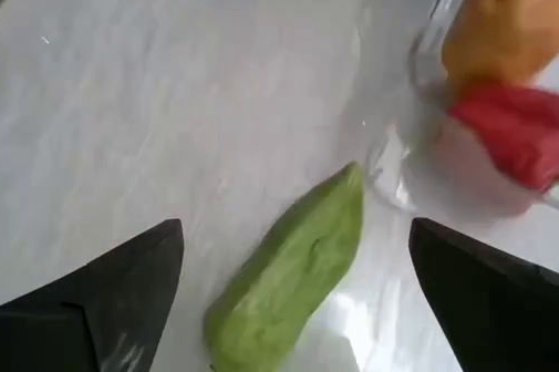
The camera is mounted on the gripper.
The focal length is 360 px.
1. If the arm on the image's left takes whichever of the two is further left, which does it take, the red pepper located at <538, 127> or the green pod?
the green pod
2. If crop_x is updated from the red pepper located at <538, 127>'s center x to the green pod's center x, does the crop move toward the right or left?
left
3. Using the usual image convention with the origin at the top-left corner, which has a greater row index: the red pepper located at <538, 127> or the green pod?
the green pod
